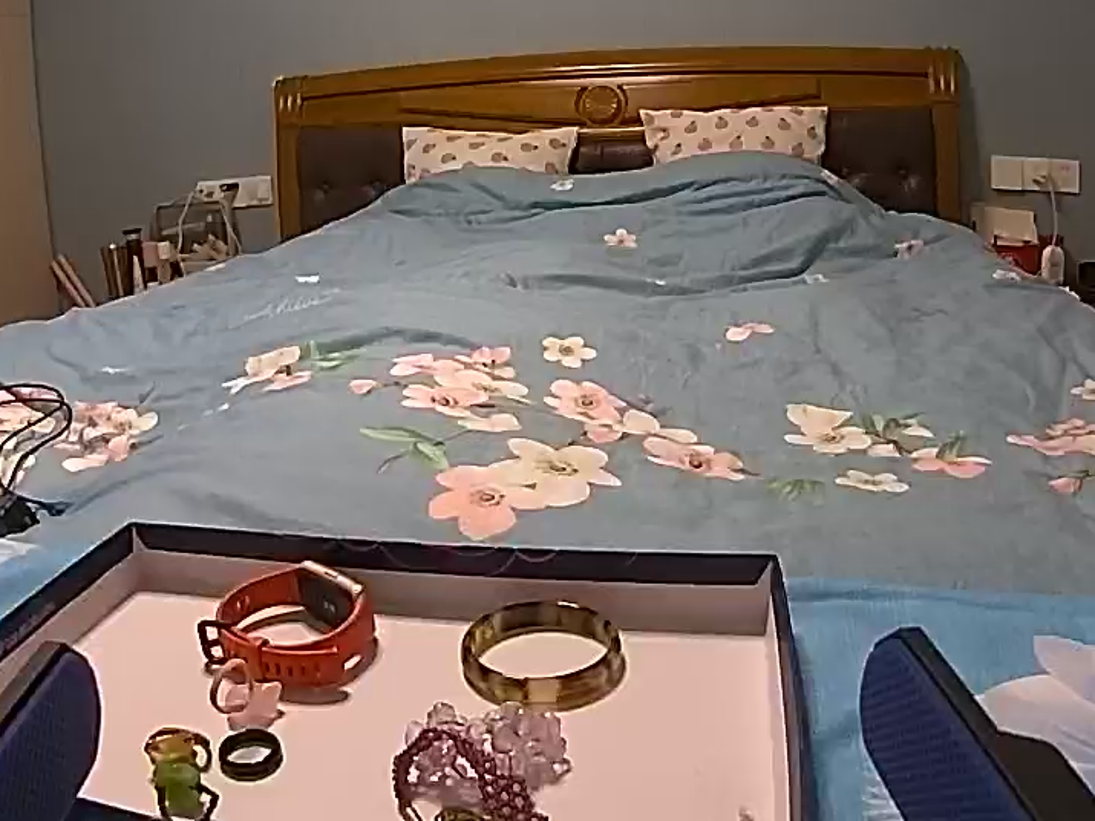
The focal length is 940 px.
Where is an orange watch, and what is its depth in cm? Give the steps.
Location: (303, 588)
Edges: (199, 624), (374, 624)
Span in pixels = 374 - 199 = 175 px
True span ≈ 7.1 cm
Distance from the camera = focal length * true span / span in pixels = 940 * 7.1 / 175 = 38.1 cm
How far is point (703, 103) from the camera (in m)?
2.17
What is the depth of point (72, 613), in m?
0.38
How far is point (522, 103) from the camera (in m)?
2.30
